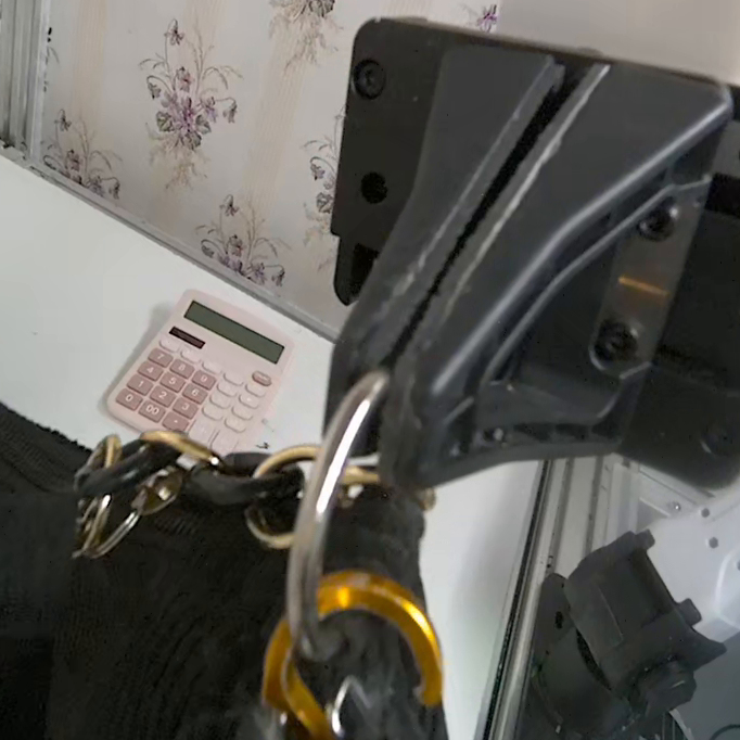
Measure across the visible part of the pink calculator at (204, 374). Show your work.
Physical size ~ 12.0 cm
Opposite edges: (142, 351), (272, 400)
Size in pixels = sqrt((272 - 142)**2 + (400 - 351)**2) = 139 px
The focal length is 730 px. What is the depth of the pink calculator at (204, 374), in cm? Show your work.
Depth = focal length * physical size / size in pixels = 730 * 12.0 / 139 = 63.0 cm
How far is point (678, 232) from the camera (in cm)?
11.5
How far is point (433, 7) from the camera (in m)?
0.684
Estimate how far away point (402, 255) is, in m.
0.090
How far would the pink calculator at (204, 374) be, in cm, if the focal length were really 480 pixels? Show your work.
Depth = focal length * physical size / size in pixels = 480 * 12.0 / 139 = 41.4 cm
